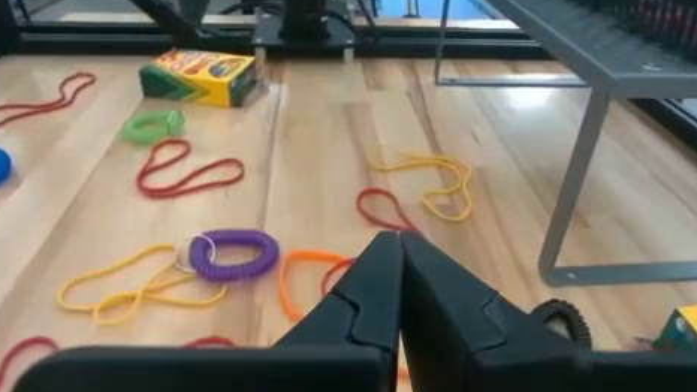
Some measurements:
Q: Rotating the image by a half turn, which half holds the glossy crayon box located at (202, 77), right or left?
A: right
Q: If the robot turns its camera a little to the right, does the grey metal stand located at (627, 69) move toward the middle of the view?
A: yes
